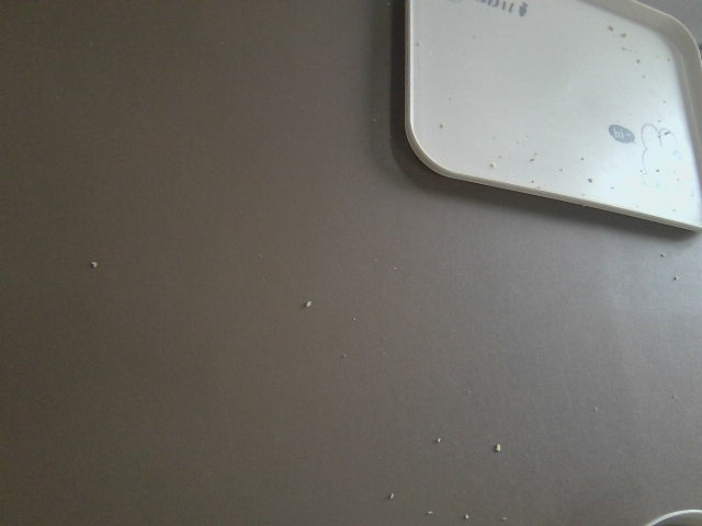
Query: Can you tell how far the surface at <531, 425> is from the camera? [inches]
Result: About 12.6 in
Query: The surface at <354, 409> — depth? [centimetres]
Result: About 28.3 cm
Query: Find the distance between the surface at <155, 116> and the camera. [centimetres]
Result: About 28.9 cm
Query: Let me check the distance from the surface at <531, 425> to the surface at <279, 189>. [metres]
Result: About 0.214 m
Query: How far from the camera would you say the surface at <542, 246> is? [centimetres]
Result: About 36.2 cm
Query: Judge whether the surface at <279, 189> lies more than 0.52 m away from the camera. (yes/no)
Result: No
